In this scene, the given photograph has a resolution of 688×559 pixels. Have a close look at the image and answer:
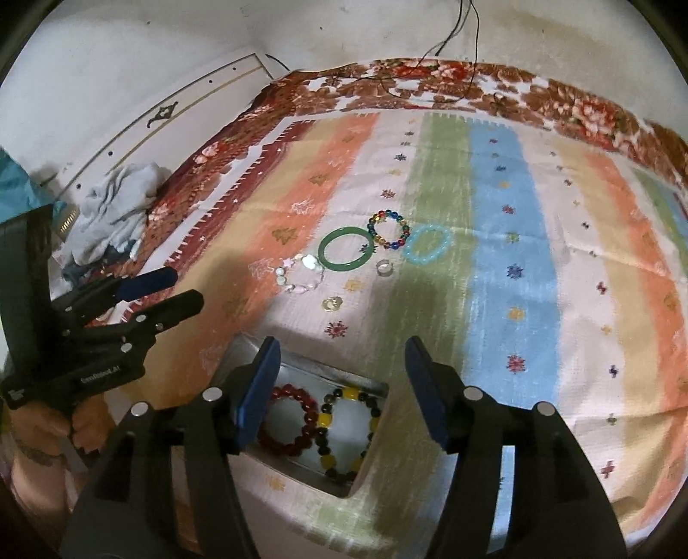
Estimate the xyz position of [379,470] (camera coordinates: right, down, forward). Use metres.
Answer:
(0.031, 0.169, 0.186)

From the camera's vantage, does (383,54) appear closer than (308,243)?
No

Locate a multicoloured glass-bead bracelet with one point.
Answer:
(389,229)

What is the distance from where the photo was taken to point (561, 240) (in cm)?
27.8

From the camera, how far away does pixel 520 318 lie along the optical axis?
0.783 ft

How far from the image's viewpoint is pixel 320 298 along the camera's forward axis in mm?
308

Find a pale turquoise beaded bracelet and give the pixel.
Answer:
(429, 244)

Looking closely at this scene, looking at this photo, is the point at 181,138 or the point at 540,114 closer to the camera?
the point at 540,114

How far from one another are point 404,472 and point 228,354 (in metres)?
0.188

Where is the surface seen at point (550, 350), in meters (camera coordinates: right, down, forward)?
(0.217, 0.076, 0.207)

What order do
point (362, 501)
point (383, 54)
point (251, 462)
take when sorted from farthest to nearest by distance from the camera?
point (383, 54) > point (251, 462) > point (362, 501)

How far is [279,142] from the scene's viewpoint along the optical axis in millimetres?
606

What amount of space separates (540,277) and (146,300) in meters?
0.584

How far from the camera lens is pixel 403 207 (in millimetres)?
374

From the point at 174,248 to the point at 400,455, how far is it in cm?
49.1

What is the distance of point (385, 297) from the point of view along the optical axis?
0.961 feet

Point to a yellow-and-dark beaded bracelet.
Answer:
[351,434]

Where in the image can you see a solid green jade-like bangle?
(345, 255)

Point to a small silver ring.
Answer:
(384,269)

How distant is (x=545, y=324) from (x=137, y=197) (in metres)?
0.813

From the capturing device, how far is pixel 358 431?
211 mm

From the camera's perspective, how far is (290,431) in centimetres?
22.0

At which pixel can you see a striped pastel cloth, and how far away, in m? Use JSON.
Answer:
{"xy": [508, 224], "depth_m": 0.316}
